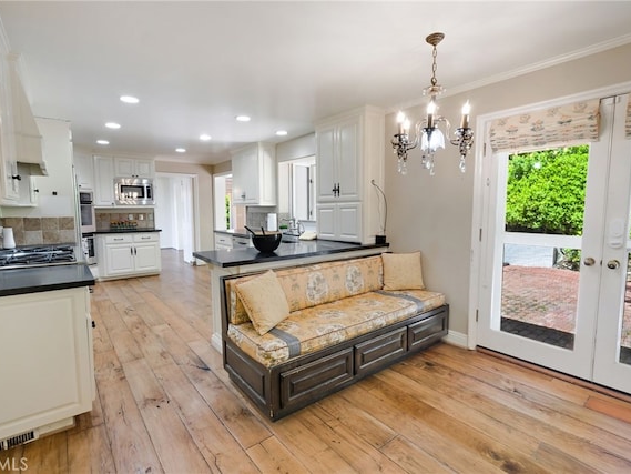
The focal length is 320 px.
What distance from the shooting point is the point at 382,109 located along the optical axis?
355 cm

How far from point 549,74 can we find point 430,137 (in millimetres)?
1490

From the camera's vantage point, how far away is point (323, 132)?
12.9 feet

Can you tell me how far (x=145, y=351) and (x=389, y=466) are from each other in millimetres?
2387

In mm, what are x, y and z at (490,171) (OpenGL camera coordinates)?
(1528, 570, -2830)

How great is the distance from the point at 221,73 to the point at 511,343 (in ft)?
11.0

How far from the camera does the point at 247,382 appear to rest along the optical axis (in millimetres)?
2211

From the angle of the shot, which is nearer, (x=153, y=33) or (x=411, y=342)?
(x=153, y=33)

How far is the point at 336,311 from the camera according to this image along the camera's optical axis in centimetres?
267

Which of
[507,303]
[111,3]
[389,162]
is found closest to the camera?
[111,3]

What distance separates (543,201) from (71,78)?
13.1 ft

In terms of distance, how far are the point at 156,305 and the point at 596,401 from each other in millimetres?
4606

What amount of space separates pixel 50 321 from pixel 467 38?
3.03 metres

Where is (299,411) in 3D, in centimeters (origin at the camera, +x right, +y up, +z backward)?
(-10, -116, -215)

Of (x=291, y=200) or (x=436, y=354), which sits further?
(x=291, y=200)

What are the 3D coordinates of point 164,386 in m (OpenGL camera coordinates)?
(-1.14, -1.13, -2.43)

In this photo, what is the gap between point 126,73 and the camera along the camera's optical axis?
2.58 meters

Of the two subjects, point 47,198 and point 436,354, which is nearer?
point 436,354

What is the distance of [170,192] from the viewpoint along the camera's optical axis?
9705 mm

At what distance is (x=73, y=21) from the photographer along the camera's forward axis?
1879 mm

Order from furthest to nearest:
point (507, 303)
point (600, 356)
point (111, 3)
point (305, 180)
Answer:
point (305, 180) > point (507, 303) > point (600, 356) > point (111, 3)

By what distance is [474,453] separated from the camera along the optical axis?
177 cm

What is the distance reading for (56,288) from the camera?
177cm
